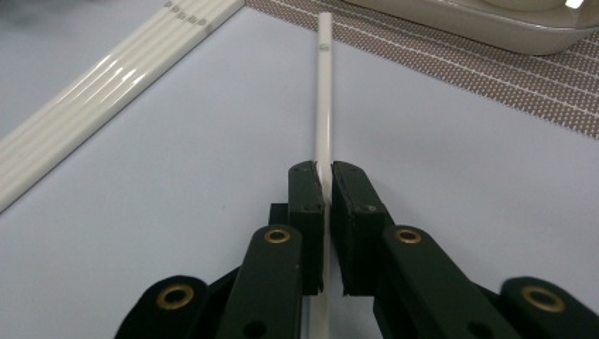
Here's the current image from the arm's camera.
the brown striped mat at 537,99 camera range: 14cm
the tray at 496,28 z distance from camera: 14cm
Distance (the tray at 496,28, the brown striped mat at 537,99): 4cm
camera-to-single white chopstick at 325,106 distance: 14cm
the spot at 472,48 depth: 15cm
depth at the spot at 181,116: 14cm
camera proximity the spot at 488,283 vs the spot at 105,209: the spot at 488,283
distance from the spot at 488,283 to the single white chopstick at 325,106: 9cm
